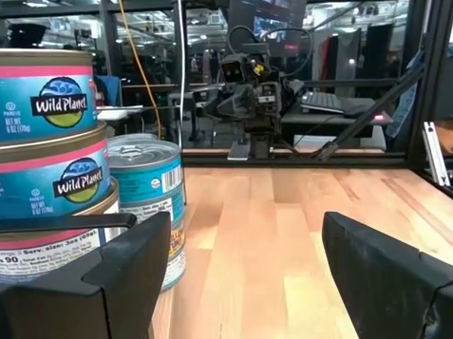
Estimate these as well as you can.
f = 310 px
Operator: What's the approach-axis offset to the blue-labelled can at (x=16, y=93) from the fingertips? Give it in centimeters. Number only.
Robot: 4.3
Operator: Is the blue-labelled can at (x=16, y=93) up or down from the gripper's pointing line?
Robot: up
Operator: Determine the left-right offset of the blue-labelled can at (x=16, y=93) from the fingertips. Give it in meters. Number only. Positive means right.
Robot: -0.102
